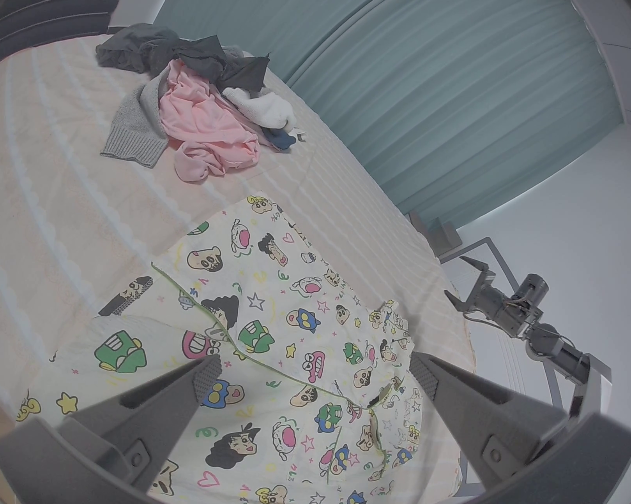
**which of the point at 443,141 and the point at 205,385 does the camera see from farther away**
The point at 443,141

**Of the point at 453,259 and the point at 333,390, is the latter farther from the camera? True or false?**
False

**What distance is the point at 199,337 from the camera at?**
189 mm

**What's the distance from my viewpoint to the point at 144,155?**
233 mm

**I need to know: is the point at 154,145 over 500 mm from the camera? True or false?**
False

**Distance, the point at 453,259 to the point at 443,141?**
860 mm

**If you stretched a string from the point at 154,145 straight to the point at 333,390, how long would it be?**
485 mm

